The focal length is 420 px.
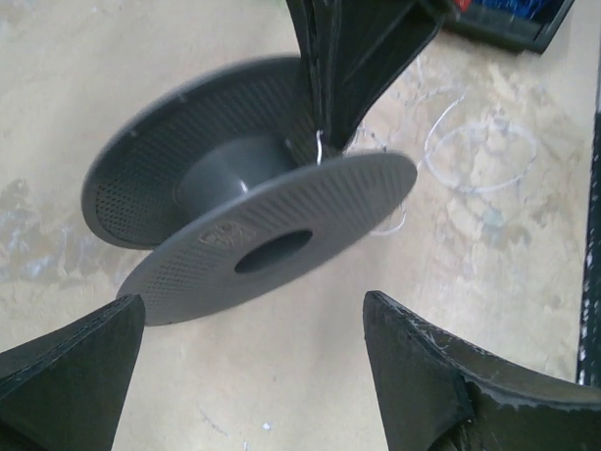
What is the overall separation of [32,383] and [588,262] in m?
0.451

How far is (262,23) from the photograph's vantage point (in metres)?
0.475

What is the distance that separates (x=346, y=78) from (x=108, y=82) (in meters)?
0.319

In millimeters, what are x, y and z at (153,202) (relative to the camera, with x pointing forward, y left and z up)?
(263, 94, 15)

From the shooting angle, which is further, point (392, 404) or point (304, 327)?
point (304, 327)

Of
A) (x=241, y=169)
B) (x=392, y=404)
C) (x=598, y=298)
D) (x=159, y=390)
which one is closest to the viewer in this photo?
(x=392, y=404)

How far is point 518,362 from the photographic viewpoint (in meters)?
0.359

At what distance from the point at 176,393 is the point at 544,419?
1.034ft

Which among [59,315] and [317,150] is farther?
[59,315]

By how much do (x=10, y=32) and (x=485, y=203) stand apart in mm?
527

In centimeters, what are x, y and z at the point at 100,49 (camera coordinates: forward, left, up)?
(43.9, 21.5, 18.9)

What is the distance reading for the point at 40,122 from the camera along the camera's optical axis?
399mm

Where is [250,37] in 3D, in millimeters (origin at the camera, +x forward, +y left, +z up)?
(465, 56, 208)

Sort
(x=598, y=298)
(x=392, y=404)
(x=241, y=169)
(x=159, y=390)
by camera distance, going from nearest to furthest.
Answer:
(x=392, y=404) → (x=241, y=169) → (x=159, y=390) → (x=598, y=298)

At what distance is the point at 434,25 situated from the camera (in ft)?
0.673

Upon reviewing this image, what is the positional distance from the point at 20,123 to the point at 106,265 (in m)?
0.179

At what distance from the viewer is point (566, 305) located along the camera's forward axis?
15.07 inches

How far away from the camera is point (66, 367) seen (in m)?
0.088

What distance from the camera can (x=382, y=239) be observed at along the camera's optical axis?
0.389m

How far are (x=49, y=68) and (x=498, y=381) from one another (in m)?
0.498

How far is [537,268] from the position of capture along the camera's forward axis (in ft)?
1.292

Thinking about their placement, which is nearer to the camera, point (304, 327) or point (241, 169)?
point (241, 169)

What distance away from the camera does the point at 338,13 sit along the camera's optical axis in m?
0.180
